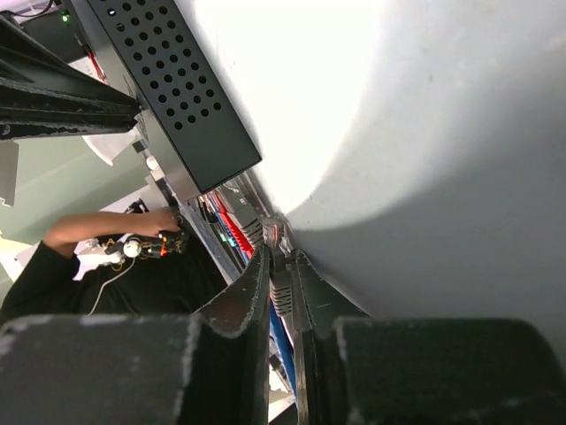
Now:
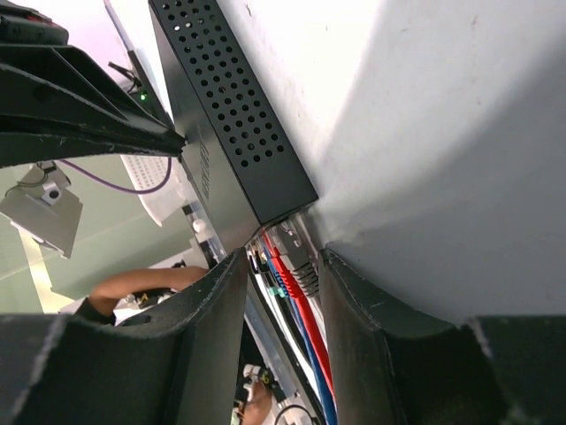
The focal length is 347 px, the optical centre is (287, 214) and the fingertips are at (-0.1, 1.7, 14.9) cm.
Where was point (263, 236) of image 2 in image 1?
[209, 194]
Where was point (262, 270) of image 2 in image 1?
[211, 221]
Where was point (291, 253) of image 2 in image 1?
[237, 212]
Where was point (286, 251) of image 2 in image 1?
[233, 209]
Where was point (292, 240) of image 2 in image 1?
[238, 198]
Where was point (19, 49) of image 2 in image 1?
out of view
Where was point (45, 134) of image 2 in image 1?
out of view
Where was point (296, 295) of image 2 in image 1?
[246, 248]
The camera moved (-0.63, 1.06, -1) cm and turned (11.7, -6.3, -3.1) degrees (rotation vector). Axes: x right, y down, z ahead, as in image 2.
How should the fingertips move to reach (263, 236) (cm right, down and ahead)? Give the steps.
Match in image 1: (209, 194)
Lens distortion: small
Without the rotation = (209, 194) rotated by (-11.7, 6.3, 3.1) degrees = (247, 262)
Disparity in y = 262 - 236 = 26 px
Pixels from centre = 262 - 214 = 48 px
Depth = (focal length * move down - pixels from centre * move ahead) / disparity = (347 * 1.06 - 48 * (-1)) / 26 = (367.82 - (-48)) / 26 = 415.82 / 26 = 16.0 cm
Right of the camera = (x - centre x) * depth / focal length = (263 - 287) * 16.0 / 347 = -1.1 cm
Down from the camera = (y - centre y) * depth / focal length = (236 - 214) * 16.0 / 347 = 1.0 cm
From the fingertips = (right, down, depth) - fingertips = (-1.1, 1.0, 16.0) - (-0.1, 1.7, 14.9) = (-1.0, -0.7, 1.1) cm
Would closing now pinch that exact spot? maybe
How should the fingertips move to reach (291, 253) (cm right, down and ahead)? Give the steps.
Match in image 1: (237, 212)
Lens distortion: small
Without the rotation = (237, 212) rotated by (-11.7, 6.3, 3.1) degrees = (273, 282)
Disparity in y = 282 - 253 = 29 px
Pixels from centre = 282 - 214 = 68 px
Depth = (focal length * move down - pixels from centre * move ahead) / disparity = (347 * 1.06 - 68 * (-1)) / 29 = (367.82 - (-68)) / 29 = 435.82 / 29 = 15.0 cm
Right of the camera = (x - centre x) * depth / focal length = (291 - 287) * 15.0 / 347 = 0.2 cm
Down from the camera = (y - centre y) * depth / focal length = (253 - 214) * 15.0 / 347 = 1.7 cm
From the fingertips = (right, down, depth) - fingertips = (0.2, 1.7, 15.0) - (-0.1, 1.7, 14.9) = (0.3, 0.0, 0.1) cm
Would closing now pinch that exact spot? yes
